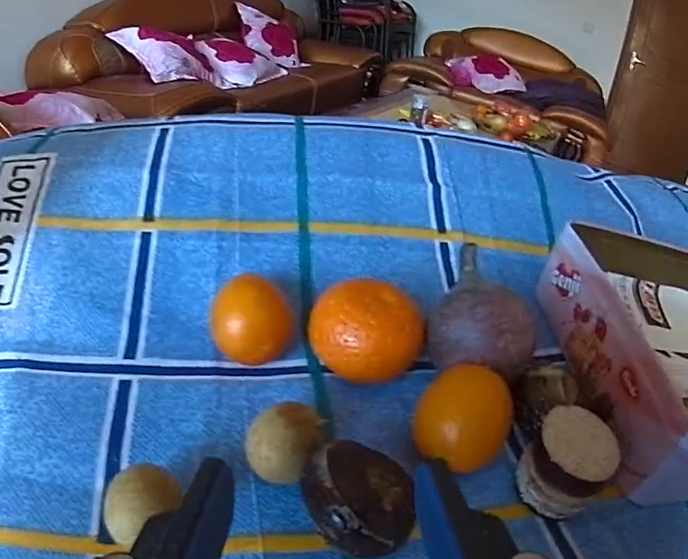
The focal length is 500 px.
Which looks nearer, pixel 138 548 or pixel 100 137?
pixel 138 548

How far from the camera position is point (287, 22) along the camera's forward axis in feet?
9.971

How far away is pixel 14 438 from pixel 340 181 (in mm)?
201

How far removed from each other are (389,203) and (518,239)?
0.268 feet

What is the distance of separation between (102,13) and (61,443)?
245.6 centimetres

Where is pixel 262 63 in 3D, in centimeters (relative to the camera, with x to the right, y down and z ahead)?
(-39.4, -109.7, 231.6)

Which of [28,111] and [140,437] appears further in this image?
[28,111]

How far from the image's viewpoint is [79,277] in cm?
20.6

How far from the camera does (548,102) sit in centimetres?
296.2

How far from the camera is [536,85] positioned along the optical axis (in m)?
3.065

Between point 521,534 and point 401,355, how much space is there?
0.081 m

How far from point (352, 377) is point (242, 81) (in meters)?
2.231

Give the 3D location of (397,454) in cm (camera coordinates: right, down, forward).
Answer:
(2.0, 6.3, 17.3)

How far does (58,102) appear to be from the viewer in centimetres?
107.3

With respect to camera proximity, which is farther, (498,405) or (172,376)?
(172,376)

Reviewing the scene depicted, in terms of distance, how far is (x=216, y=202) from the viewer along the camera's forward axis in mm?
245

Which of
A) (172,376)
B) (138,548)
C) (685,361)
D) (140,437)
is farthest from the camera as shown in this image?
(685,361)

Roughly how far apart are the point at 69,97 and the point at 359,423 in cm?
131.0

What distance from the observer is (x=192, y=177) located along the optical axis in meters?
0.249

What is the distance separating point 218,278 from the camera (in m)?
0.226

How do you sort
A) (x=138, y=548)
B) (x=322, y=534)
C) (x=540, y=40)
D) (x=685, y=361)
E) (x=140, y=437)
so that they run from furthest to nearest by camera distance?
(x=540, y=40) → (x=685, y=361) → (x=140, y=437) → (x=322, y=534) → (x=138, y=548)

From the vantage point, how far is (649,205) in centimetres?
32.7

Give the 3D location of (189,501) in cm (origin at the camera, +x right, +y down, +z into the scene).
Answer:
(-3.0, 4.2, 8.5)
